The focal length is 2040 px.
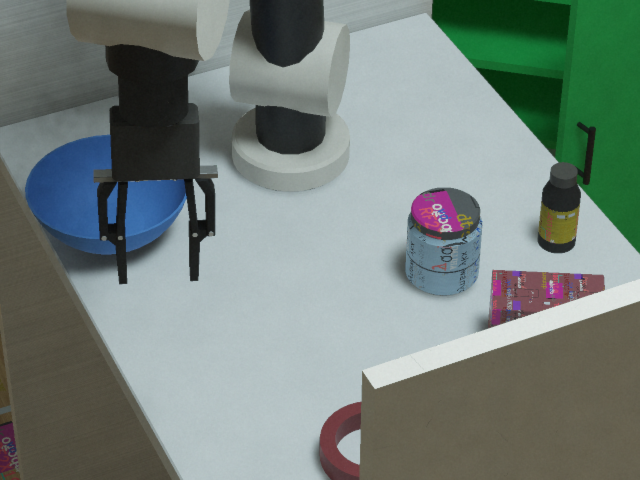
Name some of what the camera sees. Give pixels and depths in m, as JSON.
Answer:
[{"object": "bowl", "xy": [75, 204], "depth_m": 2.347}, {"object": "jar", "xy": [443, 241], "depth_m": 2.191}]

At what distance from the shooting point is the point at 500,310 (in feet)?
6.944

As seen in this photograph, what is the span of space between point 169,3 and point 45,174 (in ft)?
2.174

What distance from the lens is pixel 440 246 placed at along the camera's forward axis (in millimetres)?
2191

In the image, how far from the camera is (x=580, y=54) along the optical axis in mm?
3037

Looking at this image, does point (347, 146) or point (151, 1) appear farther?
point (347, 146)

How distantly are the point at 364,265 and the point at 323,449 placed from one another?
308mm

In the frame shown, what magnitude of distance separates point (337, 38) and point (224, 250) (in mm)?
270

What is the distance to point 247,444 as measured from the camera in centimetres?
207.5

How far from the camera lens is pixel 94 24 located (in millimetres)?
1734

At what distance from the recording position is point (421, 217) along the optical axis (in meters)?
2.196

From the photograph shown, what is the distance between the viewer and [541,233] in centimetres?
229.5

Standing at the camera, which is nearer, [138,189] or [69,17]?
[69,17]

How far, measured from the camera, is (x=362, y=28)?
2632mm

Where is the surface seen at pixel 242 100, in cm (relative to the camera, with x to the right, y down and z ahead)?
(-8.9, -16.0, 233.9)

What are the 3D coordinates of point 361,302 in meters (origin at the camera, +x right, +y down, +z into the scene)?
(0.046, 0.069, 2.236)

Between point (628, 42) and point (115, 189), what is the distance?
104.6 cm

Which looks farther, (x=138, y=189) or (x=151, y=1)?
(x=138, y=189)
